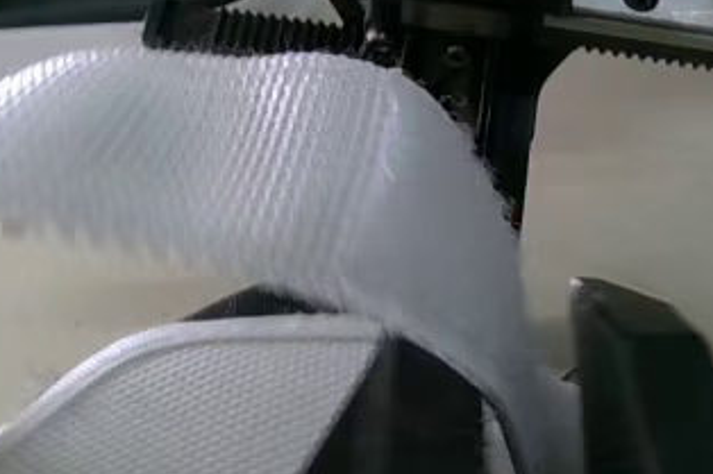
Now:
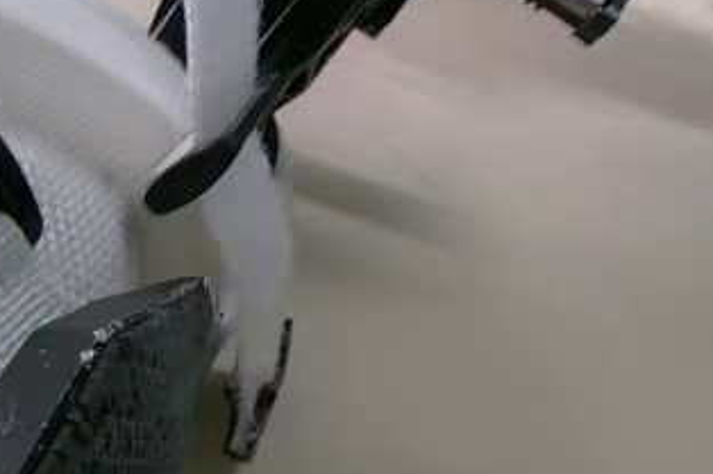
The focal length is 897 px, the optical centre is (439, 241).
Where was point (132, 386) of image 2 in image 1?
on the gripper
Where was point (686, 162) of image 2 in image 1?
out of view
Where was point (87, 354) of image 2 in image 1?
on the gripper
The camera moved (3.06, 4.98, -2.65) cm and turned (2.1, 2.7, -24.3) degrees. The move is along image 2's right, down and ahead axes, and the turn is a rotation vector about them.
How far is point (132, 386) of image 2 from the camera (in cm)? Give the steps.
Match in image 1: it moves with the camera, so can't triangulate
Estimated depth ≈ 7.7 cm
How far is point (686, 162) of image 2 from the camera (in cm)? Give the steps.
Match in image 1: out of view, so can't triangulate
Estimated depth ≈ 28.1 cm
